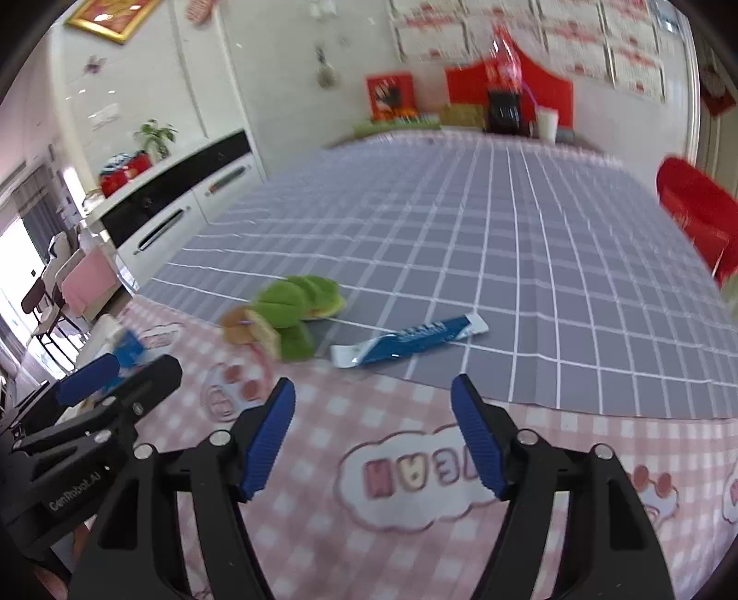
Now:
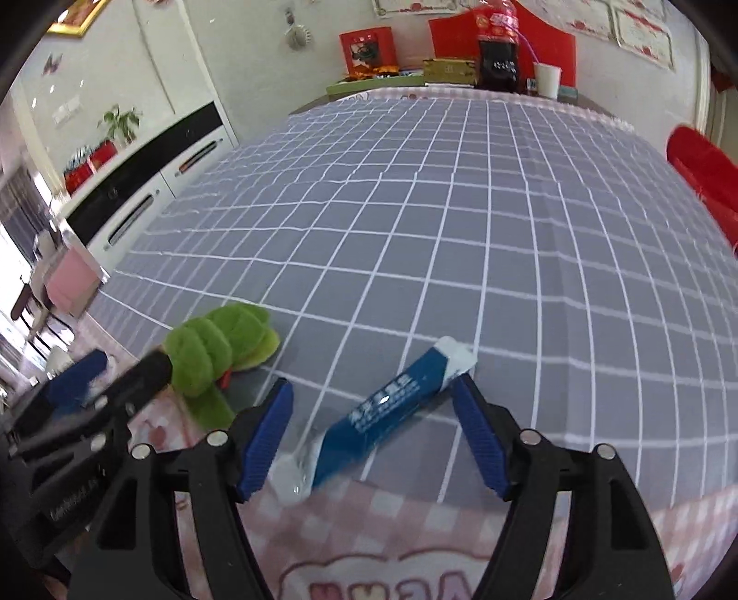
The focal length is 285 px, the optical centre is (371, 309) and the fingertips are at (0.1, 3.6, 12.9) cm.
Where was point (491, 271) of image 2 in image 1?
[487, 266]
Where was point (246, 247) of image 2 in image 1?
[305, 247]
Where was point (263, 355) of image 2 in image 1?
[333, 310]
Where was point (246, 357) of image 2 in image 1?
[322, 308]
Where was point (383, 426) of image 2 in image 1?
[422, 341]
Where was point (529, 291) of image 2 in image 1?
[512, 276]
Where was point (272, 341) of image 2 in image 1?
[340, 302]
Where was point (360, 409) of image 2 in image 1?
[405, 330]
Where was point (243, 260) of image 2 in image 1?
[304, 255]
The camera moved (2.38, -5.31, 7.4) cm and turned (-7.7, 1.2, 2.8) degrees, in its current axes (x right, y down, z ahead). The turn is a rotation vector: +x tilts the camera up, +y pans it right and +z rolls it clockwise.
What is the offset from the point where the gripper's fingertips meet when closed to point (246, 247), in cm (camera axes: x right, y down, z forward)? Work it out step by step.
Same point in image 1: (305, 247)
Lens distortion: too large to triangulate
Depth ≈ 22.4 cm
Right of the camera ≈ -10.8 cm
Down from the camera ≈ -5.3 cm
Offset = (right, down, depth) - fingertips = (-10.8, -5.3, 22.4) - (0.1, 3.6, 12.9) = (-10.9, -8.9, 9.5) cm
Between the fingers? no
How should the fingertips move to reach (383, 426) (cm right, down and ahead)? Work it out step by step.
Same point in image 1: (422, 341)
Lens distortion: small
Without the rotation = (422, 341) rotated by (7.7, -1.2, -2.8) degrees = (416, 300)
Shift in y = 300 - 426 = -126 px
Pixels from centre = 300 - 309 = -9 px
Depth = (focal length × move down - pixels from centre × move ahead) / shift = (285 × (-5.31) - (-9) × 7.4) / (-126) = (-1513.35 - (-66.6)) / (-126) = -1446.75 / (-126) = 11.5 cm
Right of the camera ≈ 0.5 cm
Down from the camera ≈ 5.0 cm
Offset = (right, down, depth) - fingertips = (0.5, 5.0, 11.5) - (0.1, 3.6, 12.9) = (0.4, 1.4, -1.4) cm
Between the fingers? yes
